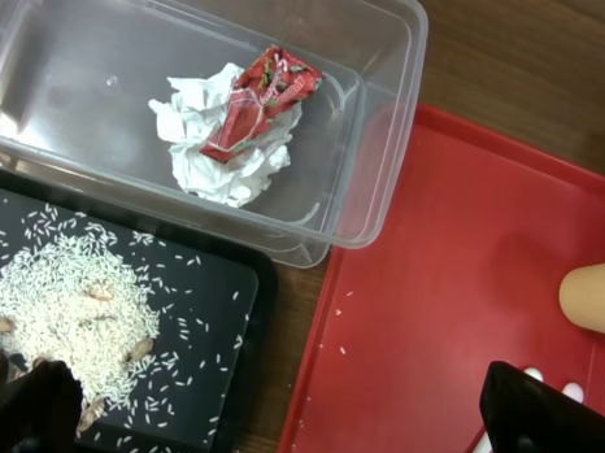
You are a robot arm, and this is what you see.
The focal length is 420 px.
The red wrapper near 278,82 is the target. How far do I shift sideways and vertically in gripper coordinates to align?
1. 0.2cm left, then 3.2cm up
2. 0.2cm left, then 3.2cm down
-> 1
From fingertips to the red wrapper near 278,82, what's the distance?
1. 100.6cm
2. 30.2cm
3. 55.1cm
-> 2
